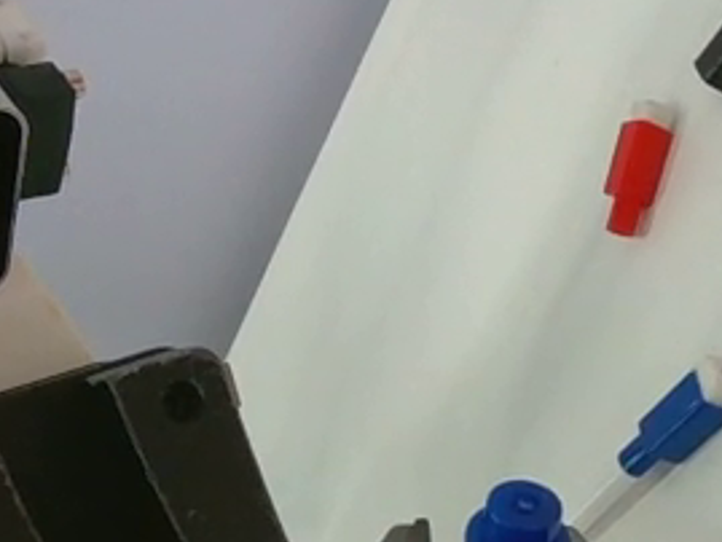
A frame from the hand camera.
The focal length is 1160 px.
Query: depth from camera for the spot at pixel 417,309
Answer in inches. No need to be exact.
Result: 19 inches
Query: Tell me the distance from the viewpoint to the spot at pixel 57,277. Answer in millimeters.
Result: 735 millimeters
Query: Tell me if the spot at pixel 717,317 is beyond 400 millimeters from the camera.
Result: no
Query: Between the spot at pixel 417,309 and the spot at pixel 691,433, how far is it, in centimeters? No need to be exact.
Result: 21 centimeters
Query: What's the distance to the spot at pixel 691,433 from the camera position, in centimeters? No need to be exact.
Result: 29 centimeters
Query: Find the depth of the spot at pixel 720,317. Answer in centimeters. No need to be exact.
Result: 31 centimeters
